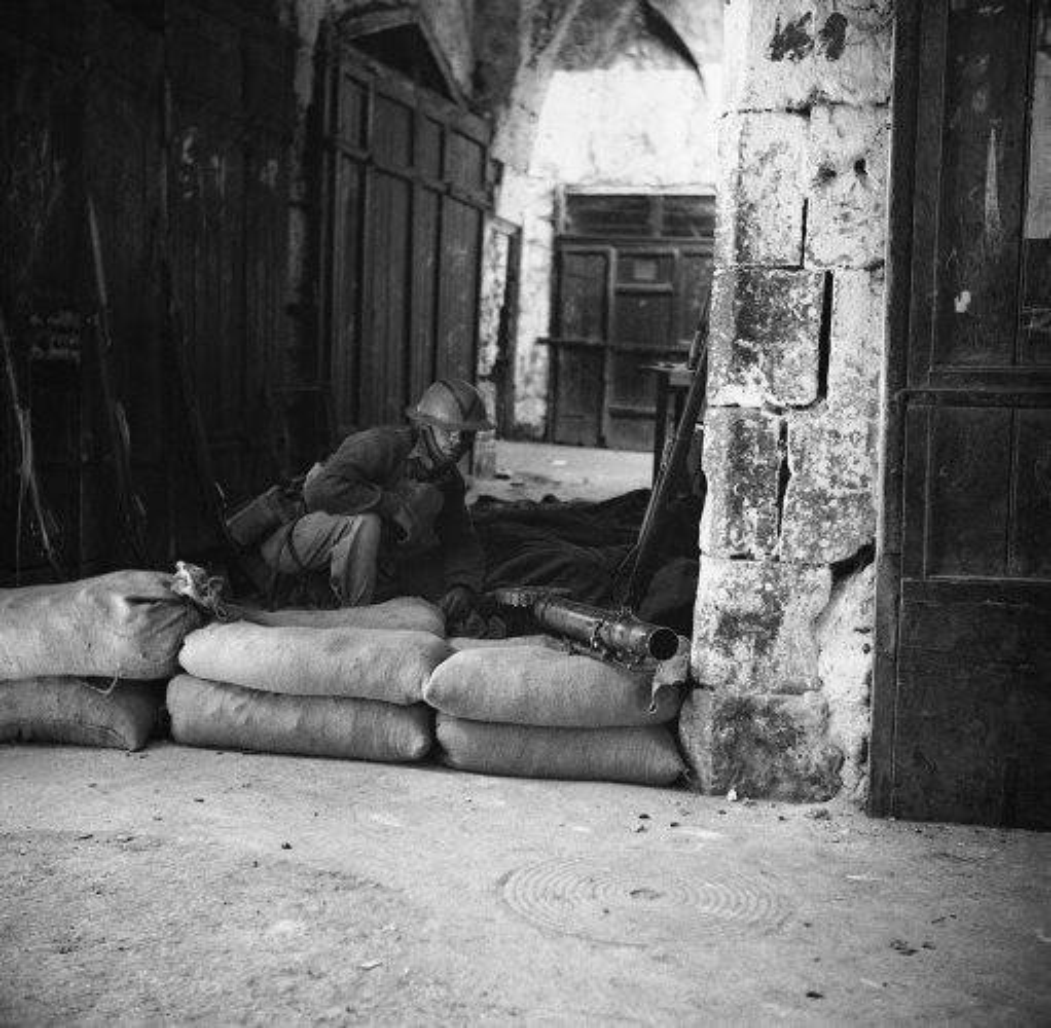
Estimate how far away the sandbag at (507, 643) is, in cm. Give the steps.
Edge pixels: (448, 644), (563, 644)
True size ≈ 38.3 cm
Size in pixels = 563 - 448 = 115 px
Focal length ≈ 1350 px
Depth = focal length × true size / size in pixels = 1350 × 38.3 / 115 = 449.6 cm
